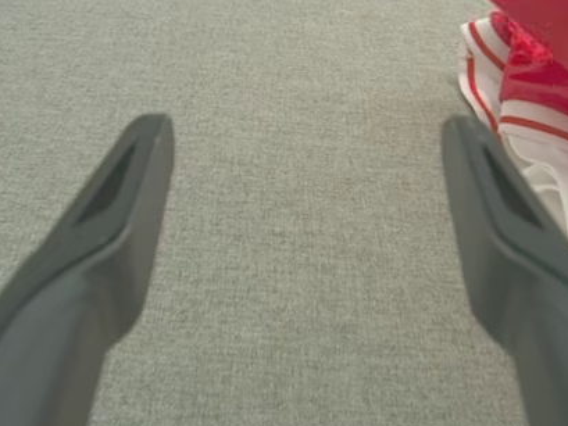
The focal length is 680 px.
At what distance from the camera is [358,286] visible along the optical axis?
0.810 feet

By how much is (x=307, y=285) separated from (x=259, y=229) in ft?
0.099

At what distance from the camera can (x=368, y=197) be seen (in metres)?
0.276

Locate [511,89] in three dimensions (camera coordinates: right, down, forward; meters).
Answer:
(0.095, -0.051, 0.272)

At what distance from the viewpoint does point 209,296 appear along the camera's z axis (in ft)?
0.784

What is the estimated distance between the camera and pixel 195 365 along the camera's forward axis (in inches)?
8.74

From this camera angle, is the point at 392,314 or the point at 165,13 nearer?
the point at 392,314

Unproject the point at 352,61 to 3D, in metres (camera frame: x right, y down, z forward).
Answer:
(0.037, -0.080, 0.347)

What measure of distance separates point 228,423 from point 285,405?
1.8 cm

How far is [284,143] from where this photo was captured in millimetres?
295

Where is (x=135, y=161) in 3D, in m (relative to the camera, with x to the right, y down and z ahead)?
(-0.020, -0.007, 0.092)

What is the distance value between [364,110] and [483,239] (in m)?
0.234

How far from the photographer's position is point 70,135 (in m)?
0.290

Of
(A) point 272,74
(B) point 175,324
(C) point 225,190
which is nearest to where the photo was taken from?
(B) point 175,324

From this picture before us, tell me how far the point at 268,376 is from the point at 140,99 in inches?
5.87

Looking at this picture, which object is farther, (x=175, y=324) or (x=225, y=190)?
(x=225, y=190)

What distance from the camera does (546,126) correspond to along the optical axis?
26.3cm

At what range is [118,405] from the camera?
212 mm

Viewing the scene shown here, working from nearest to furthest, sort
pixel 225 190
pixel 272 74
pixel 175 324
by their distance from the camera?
pixel 175 324 → pixel 225 190 → pixel 272 74

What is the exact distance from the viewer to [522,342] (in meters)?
0.083

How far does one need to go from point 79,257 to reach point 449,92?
0.938 ft

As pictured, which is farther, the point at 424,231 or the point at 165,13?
the point at 165,13

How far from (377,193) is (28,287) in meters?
0.214
